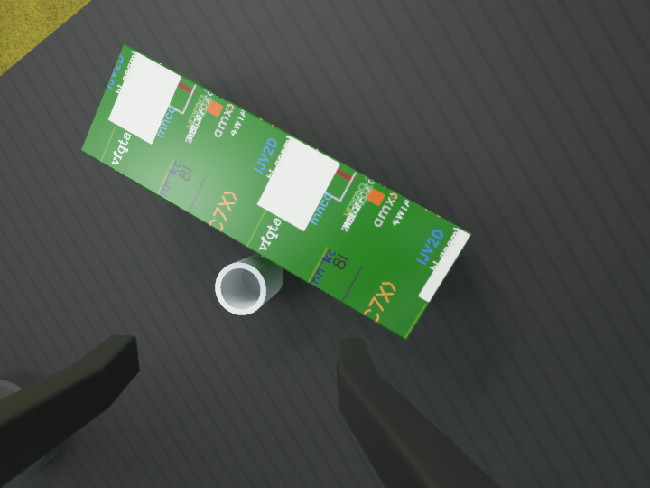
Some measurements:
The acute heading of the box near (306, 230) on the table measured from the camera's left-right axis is 29°.
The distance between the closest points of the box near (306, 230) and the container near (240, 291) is 2.0 centimetres.
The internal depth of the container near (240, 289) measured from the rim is 3.8 centimetres.
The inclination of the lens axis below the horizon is 79°.
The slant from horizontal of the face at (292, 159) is 0°.
